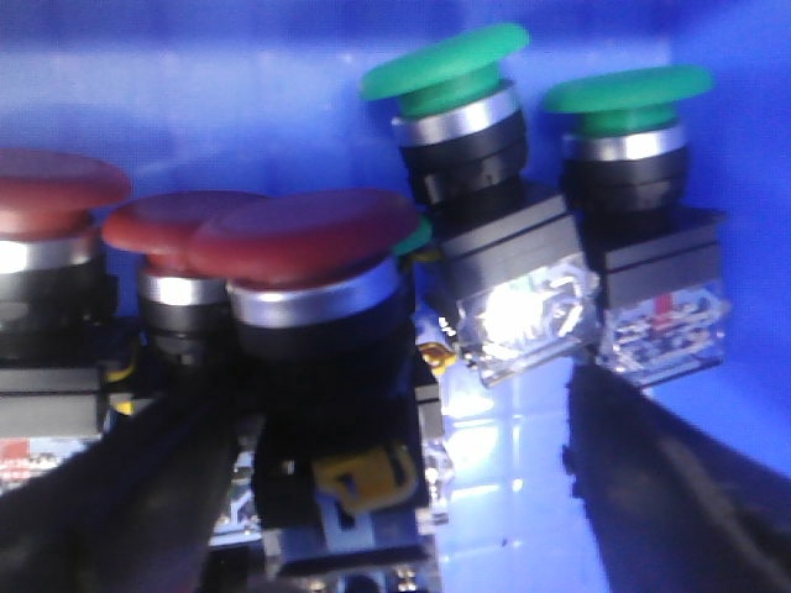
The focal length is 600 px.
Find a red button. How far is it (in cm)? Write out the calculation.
Location: (294, 241)
Edge pixels: (189, 261), (417, 219)
Size in the image = √((417 - 189)² + (261 - 219)²) = 232 px
Real size ≈ 3.9 cm
Depth = focal length · real size / size in the image = 600 · 3.9 / 232 = 10.1 cm
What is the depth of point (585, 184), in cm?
15.4
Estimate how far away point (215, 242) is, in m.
0.098
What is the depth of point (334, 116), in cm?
15.4
